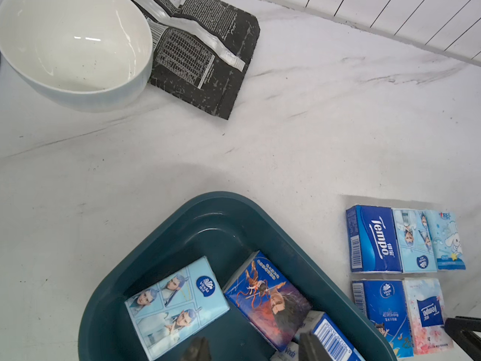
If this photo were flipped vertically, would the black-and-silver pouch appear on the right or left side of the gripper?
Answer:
left
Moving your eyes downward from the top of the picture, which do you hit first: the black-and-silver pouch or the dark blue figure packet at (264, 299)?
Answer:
the black-and-silver pouch
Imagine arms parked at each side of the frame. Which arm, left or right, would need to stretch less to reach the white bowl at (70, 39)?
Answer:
left
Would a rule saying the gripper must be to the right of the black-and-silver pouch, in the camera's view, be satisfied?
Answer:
yes
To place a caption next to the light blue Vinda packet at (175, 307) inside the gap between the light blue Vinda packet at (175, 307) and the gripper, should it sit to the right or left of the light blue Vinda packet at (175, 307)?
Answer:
right
